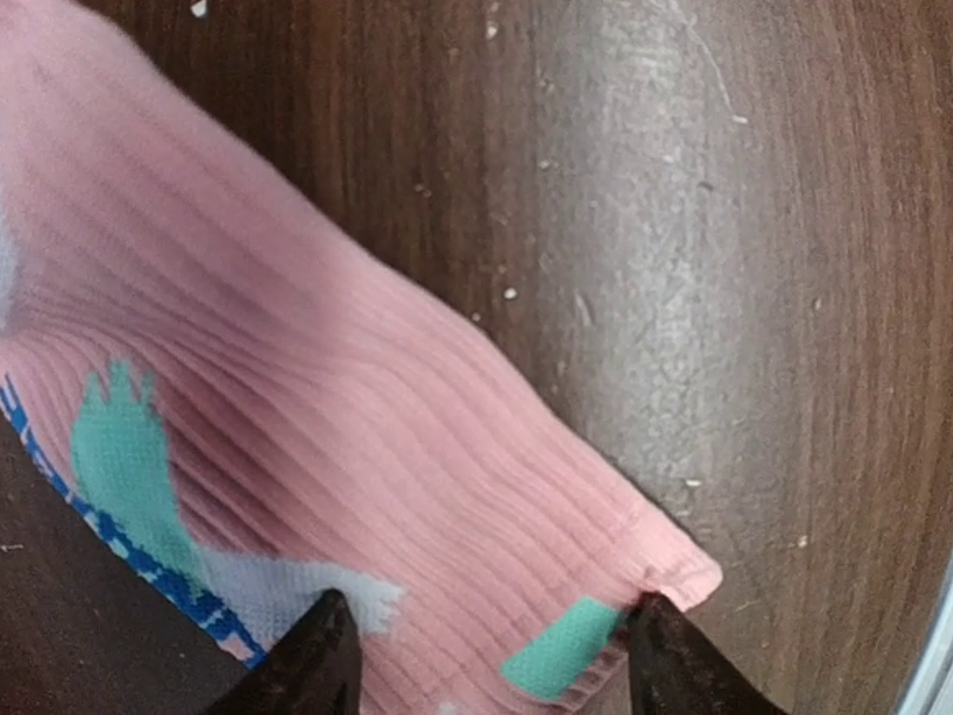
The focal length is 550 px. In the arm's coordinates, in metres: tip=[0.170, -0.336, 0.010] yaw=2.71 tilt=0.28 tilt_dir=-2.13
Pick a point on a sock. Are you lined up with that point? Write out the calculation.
Sock: pixel (270, 419)
Spot straight below the gripper: (496, 617)
Gap right in the image ≈ -0.038 m
Gap up in the image ≈ 0.040 m
Image right, in the arm's axes = (cos(yaw), sin(yaw)) = (cos(2.71), sin(2.71)) = (-0.908, 0.418)
Image up, in the arm's axes = (-sin(yaw), cos(yaw)) = (-0.418, -0.908)
Move = gap right × image right + gap up × image up = -0.038 × (-0.908, 0.418) + 0.040 × (-0.418, -0.908) = (0.018, -0.052) m
Target = tip + move = (0.170, -0.336) + (0.018, -0.052) = (0.188, -0.388) m
Length of the move = √(0.018² + (-0.052)²) = 0.055 m
Lined up (within 0.02 m)? 0.055 ≥ 0.02, so no
